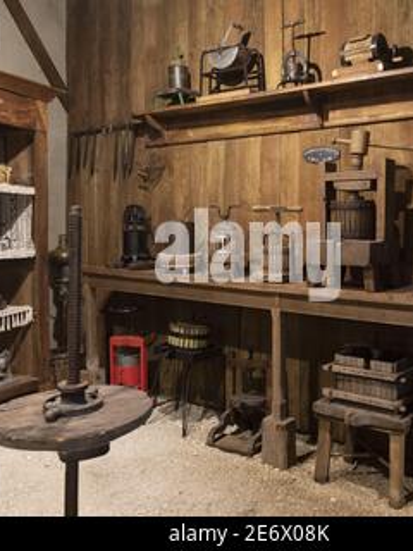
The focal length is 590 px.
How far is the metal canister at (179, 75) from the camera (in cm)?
410.9
